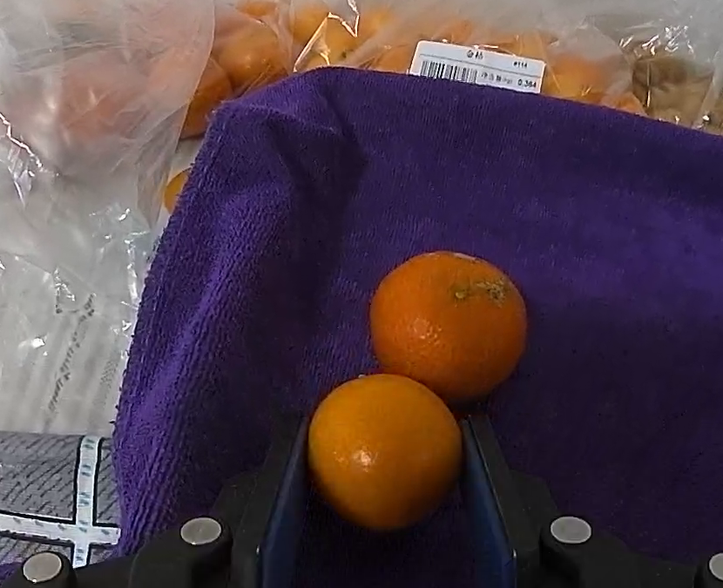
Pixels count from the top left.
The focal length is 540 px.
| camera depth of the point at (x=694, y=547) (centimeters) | 11.2 |
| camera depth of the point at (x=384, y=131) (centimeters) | 19.1 |
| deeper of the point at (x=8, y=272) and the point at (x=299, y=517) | point at (x=8, y=272) |
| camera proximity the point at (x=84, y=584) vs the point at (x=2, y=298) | point at (x=84, y=584) |
